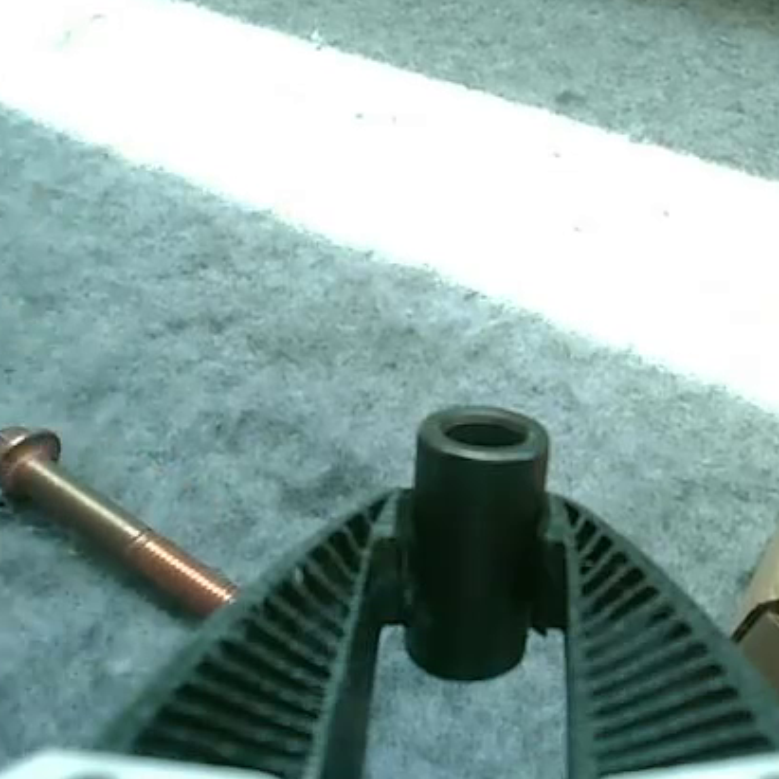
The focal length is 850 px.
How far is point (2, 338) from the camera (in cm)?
23.8
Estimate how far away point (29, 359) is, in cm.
23.4
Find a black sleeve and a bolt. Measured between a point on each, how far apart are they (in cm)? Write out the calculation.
Black sleeve: pixel (482, 471), depth: about 11.9 cm
Bolt: pixel (110, 514), depth: about 20.2 cm
Difference across the image: about 9.2 cm
Depth difference = 20.2 - 11.9 = 8.3 cm
Straight-line distance = sqrt(difference across the image^2 + depth difference^2) = sqrt(9.2^2 + 8.3^2) = 12.4 cm
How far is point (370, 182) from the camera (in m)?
0.280
